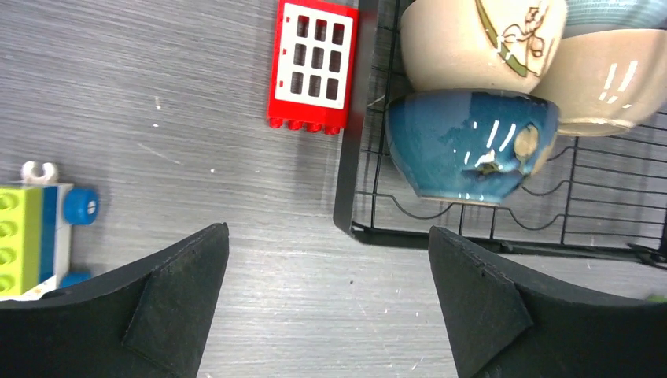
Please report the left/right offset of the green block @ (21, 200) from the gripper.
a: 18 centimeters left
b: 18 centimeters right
a
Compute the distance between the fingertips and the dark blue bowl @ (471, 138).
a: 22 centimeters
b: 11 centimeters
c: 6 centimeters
b
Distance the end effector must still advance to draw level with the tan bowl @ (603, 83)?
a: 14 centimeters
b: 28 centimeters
a
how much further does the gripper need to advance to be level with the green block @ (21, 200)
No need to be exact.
4 centimeters
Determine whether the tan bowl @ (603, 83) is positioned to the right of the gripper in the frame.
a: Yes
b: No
a
